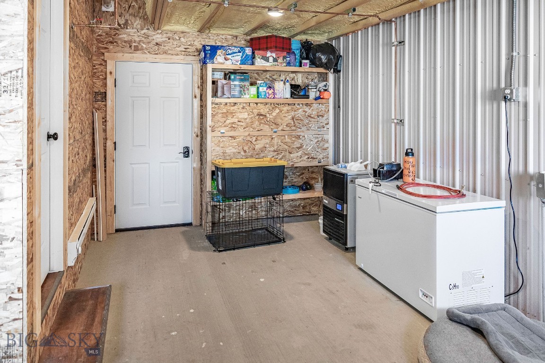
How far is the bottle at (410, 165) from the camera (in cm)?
313.0
